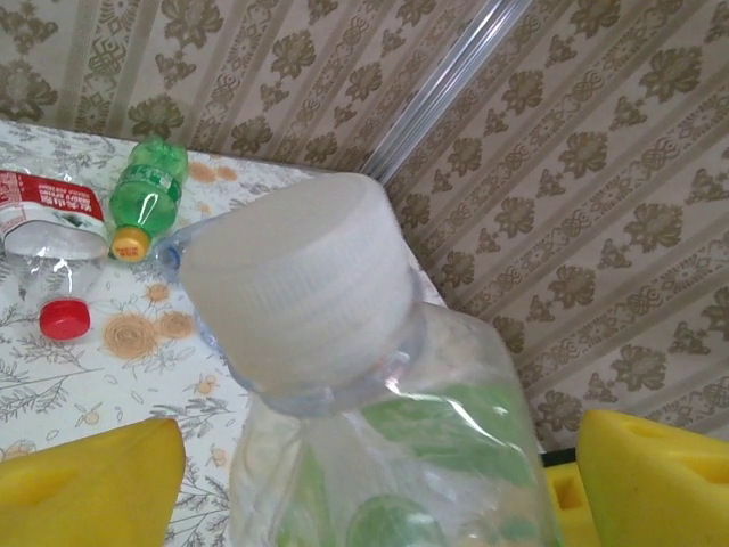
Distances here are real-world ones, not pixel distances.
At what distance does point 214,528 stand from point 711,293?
60.7cm

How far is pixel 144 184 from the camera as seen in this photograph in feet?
1.394

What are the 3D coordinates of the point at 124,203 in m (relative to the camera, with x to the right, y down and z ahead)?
(-0.229, -0.067, 0.415)

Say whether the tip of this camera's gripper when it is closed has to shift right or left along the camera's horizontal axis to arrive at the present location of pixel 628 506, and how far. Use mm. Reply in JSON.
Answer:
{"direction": "right", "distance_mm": 42}

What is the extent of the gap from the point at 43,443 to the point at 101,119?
15.23 inches

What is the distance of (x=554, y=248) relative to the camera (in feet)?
2.202

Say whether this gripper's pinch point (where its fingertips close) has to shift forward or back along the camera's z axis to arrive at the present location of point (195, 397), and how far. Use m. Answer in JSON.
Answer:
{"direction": "forward", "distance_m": 0.290}

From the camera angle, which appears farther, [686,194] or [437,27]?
[437,27]

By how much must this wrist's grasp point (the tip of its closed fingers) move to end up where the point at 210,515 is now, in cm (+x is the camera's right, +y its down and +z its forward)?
(-12.1, 14.8, 23.8)

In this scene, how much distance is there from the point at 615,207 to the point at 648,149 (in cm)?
8.3

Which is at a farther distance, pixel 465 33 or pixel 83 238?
pixel 465 33

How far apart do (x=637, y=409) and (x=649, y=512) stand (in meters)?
0.649

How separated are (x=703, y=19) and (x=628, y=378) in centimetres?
46.5

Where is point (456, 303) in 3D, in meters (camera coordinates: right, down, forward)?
(0.157, 0.053, 0.795)

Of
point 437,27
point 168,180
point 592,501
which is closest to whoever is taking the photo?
point 592,501

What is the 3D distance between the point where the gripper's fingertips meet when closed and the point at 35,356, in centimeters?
34.7

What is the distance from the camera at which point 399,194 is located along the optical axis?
0.864 metres

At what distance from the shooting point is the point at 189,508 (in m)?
0.327

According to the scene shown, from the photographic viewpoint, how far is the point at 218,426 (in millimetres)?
379

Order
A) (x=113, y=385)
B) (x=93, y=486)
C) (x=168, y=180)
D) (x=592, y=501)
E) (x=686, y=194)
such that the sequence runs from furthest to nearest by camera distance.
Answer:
(x=686, y=194), (x=168, y=180), (x=113, y=385), (x=592, y=501), (x=93, y=486)

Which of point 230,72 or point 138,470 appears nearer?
point 138,470

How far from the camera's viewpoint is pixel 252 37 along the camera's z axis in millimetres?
538

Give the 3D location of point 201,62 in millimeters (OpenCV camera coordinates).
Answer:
(-202, -255, 530)

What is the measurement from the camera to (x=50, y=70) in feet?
1.489

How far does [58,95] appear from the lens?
477 millimetres

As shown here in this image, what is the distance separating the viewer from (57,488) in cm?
7.2

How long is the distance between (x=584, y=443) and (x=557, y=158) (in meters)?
0.653
